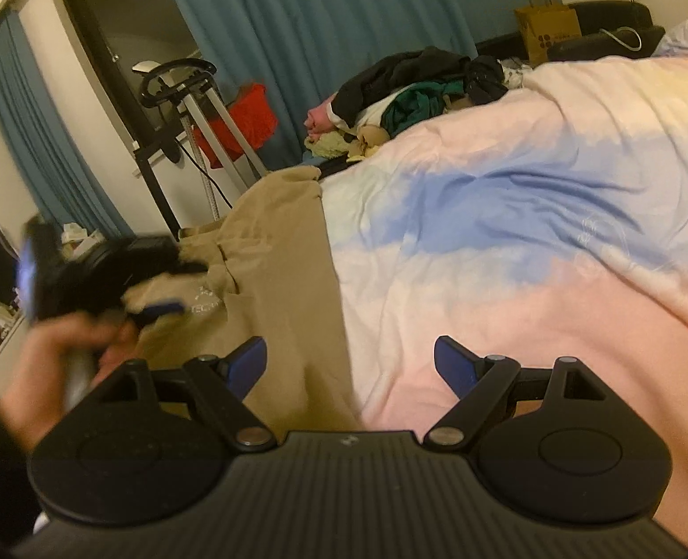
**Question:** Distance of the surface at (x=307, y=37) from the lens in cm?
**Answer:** 94.5 cm

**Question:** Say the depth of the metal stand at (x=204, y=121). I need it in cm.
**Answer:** 75.0 cm

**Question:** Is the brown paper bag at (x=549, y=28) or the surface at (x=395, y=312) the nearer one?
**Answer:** The surface at (x=395, y=312)

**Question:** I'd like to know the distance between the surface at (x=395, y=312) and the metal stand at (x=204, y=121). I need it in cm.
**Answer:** 79.9 cm

